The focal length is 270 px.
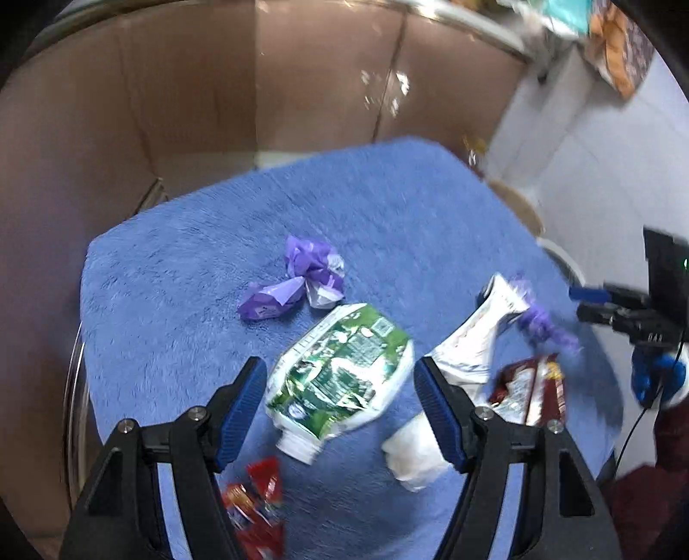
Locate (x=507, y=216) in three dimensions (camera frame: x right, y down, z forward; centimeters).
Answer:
(26.2, -11.5, 34.3)

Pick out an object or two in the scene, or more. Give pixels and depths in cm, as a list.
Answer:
- crushed green-and-white bottle (339, 379): 17.8 cm

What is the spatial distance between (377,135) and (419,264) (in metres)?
0.813

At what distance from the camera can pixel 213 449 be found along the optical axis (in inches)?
2.36

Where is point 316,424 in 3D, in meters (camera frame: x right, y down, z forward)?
(-0.016, 0.086, 0.153)

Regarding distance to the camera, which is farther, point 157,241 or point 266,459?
point 157,241

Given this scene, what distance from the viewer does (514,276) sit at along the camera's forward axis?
0.933 ft

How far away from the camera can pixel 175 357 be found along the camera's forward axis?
0.187 m

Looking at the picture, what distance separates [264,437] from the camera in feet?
0.565

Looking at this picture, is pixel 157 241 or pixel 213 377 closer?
pixel 213 377

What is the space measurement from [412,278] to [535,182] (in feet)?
2.994

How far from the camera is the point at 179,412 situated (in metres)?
0.166

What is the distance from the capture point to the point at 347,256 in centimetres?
25.9

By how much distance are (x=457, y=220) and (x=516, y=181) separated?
75.8cm

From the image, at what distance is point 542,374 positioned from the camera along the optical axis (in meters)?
0.190

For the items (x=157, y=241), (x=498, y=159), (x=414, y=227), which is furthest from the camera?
(x=498, y=159)

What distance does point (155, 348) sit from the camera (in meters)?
0.186

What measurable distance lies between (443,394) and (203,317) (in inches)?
7.89
